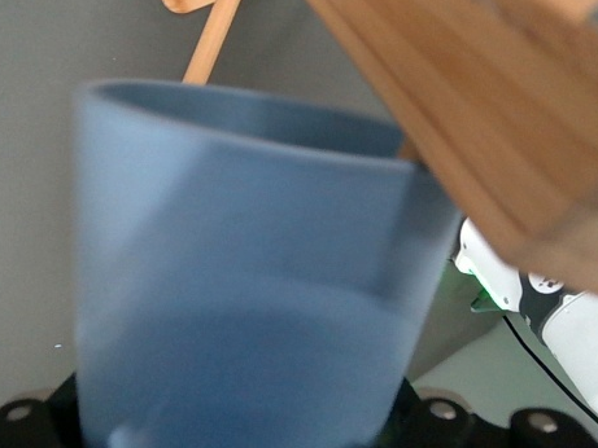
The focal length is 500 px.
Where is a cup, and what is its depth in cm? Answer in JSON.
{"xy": [238, 308], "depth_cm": 8.6}
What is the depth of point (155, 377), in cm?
9.2
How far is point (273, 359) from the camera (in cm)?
8.9
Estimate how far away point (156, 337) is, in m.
0.090
